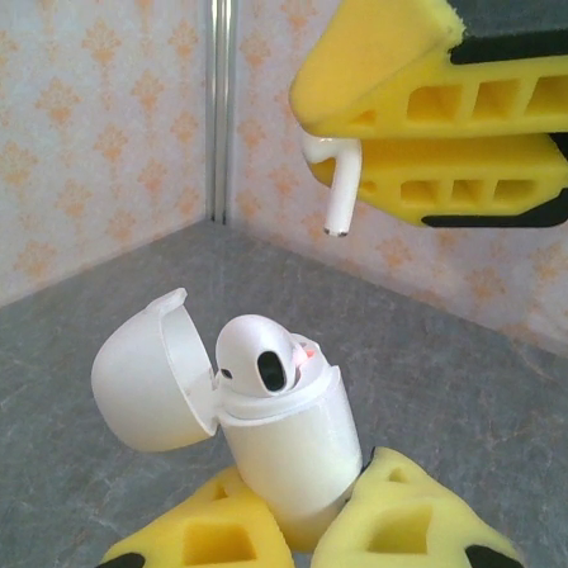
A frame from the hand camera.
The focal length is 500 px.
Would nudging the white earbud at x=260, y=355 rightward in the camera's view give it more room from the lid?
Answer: yes
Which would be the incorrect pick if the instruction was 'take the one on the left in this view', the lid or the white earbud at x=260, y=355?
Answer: the white earbud
